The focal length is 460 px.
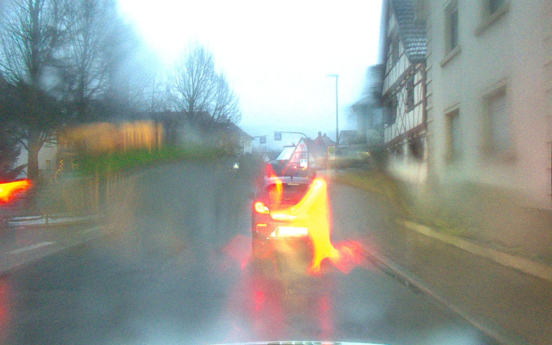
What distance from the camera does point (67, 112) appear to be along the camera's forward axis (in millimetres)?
19026

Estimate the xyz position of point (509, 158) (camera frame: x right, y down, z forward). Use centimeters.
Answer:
(415, -19, 841)

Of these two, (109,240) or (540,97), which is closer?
(540,97)

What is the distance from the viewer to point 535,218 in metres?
7.56

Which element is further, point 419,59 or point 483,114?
point 419,59

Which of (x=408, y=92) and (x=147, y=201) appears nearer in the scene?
(x=408, y=92)

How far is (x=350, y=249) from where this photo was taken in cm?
958

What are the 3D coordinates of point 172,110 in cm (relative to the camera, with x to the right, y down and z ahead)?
(-630, -328, 2695)

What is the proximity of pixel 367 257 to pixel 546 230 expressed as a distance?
10.0 ft

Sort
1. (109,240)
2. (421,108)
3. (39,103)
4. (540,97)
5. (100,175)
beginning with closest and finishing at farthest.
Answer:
(540,97)
(109,240)
(421,108)
(39,103)
(100,175)

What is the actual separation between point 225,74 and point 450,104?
94.8 feet

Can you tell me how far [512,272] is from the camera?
7.26 m

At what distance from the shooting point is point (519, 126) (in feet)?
26.7

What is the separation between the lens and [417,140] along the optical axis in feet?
53.7

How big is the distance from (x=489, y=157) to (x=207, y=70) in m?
31.7

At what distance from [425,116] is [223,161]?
159ft

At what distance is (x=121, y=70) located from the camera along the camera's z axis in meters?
21.2

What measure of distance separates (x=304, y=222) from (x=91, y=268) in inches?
146

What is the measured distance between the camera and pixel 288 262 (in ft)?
27.5

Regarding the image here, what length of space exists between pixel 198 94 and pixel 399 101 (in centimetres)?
1911

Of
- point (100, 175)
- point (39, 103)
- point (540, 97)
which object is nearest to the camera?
point (540, 97)

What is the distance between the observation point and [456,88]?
11.6 meters

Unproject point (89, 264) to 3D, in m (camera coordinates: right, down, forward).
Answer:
(-3.18, 1.51, 7.74)
